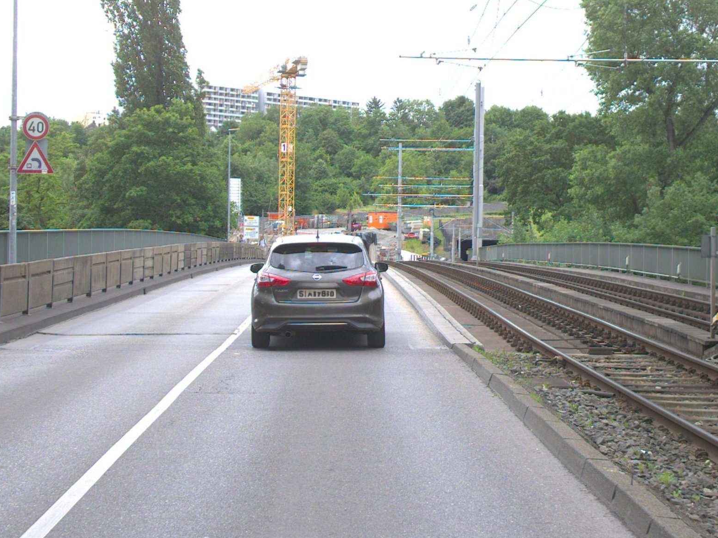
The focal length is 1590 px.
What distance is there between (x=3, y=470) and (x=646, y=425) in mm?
5514

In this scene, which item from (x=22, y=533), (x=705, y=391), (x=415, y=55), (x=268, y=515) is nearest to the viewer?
(x=22, y=533)

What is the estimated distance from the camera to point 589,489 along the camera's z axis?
974 centimetres

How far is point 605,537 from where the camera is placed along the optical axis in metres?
8.25

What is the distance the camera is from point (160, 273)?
133 ft

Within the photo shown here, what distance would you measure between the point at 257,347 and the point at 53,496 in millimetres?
11910

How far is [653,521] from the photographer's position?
8090 millimetres

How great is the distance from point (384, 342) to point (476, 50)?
54.4 feet

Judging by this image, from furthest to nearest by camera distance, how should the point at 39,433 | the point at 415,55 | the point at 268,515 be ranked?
the point at 415,55 > the point at 39,433 > the point at 268,515

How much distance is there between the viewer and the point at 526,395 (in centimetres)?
1407

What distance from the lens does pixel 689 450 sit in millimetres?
11790

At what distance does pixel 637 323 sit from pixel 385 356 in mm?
8262

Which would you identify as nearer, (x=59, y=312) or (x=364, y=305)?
(x=364, y=305)

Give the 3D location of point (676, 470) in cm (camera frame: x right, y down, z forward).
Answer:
(215, 136, 1082)

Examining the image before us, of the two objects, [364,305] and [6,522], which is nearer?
[6,522]

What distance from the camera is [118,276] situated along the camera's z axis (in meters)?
33.0

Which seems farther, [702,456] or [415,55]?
[415,55]

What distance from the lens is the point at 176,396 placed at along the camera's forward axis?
14.8 metres

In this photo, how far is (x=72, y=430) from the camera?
12408mm

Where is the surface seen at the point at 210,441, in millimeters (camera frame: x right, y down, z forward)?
(-1099, 1272, 11783)

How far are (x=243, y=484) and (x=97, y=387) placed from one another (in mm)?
6225

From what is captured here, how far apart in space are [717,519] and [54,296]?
18747 mm

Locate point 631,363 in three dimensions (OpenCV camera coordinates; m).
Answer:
(3.38, 1.17, 19.81)
